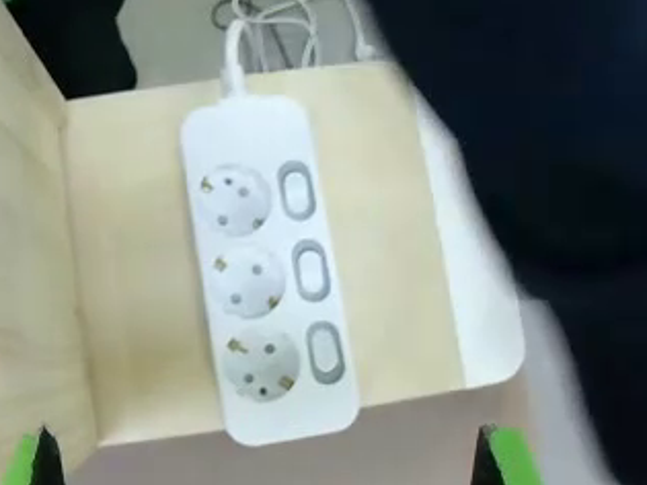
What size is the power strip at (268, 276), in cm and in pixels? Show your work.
Actual size ≈ 18.0 cm
Edge pixels: (237, 94), (296, 439)
Size in the image = √((296 - 237)² + (439 - 94)²) = 350 px
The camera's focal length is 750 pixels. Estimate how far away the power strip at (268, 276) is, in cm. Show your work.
Depth = focal length · actual size / size in the image = 750 · 18.0 / 350 = 38.6 cm
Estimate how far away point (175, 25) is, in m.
1.417
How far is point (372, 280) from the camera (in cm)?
41.7
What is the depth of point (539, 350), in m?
1.382
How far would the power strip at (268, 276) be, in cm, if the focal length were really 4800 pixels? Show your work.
Depth = focal length · actual size / size in the image = 4800 · 18.0 / 350 = 246.9 cm
